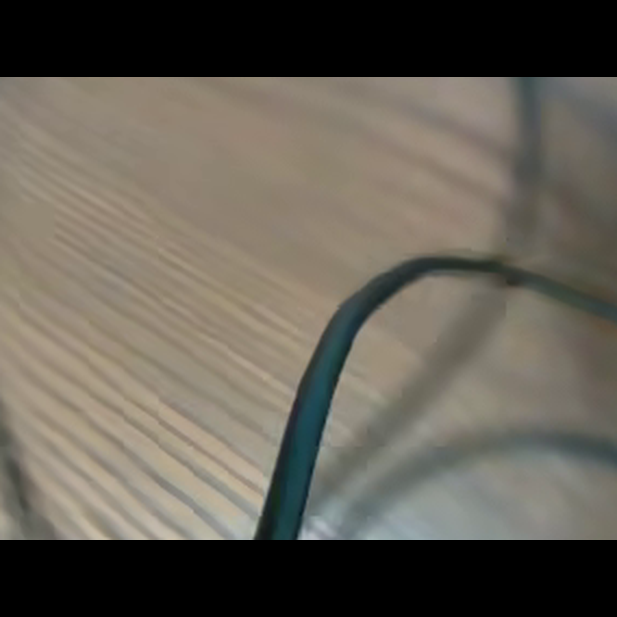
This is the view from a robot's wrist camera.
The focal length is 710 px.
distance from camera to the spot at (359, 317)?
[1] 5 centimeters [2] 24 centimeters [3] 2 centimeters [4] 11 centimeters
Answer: 2
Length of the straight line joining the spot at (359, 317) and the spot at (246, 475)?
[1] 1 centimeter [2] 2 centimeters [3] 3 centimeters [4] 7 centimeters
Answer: 4
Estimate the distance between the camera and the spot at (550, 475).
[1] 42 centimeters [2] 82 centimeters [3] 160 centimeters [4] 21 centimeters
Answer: 4
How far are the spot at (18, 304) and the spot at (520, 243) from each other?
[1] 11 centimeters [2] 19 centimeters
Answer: 2
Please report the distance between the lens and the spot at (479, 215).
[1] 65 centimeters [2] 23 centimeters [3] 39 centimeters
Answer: 2
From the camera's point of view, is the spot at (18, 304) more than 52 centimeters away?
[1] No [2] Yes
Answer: 1
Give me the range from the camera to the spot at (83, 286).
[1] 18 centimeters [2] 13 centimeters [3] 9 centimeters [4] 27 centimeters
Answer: 4
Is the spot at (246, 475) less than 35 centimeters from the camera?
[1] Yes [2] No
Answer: 1
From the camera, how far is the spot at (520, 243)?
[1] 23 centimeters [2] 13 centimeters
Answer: 1
